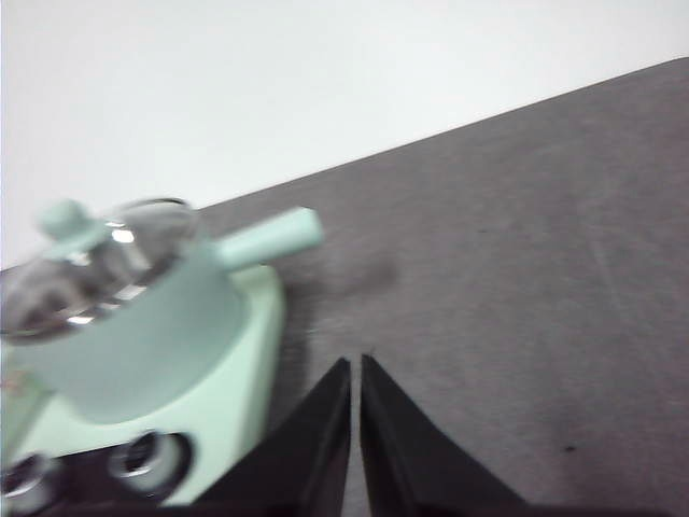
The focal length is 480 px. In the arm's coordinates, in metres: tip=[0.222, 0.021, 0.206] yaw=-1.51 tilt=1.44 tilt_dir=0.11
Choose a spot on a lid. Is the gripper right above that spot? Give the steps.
Lid: pixel (101, 261)
Spot straight below the gripper: below the image
Error right in the image ≈ -0.191 m
Error up in the image ≈ 0.198 m
Image right, in the arm's axes = (cos(yaw), sin(yaw)) = (cos(-1.51), sin(-1.51)) = (0.061, -0.998)
Image up, in the arm's axes = (-sin(yaw), cos(yaw)) = (0.998, 0.061)
Move = error right × image right + error up × image up = -0.191 × (0.061, -0.998) + 0.198 × (0.998, 0.061) = (0.186, 0.203) m
Goal = tip + move = (0.222, 0.021) + (0.186, 0.203) = (0.408, 0.224) m
Length of the move = √(0.186² + 0.203²) = 0.275 m
Lined up (within 0.02 m)? 0.275 ≥ 0.02, so no
